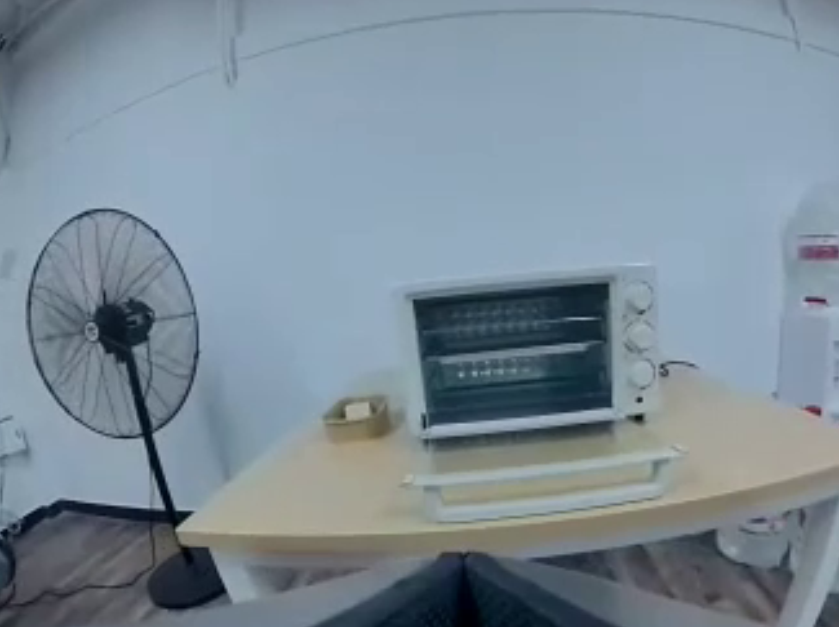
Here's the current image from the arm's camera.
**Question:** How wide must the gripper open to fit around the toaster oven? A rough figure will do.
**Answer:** 247 millimetres

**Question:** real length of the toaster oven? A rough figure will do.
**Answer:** 405 millimetres

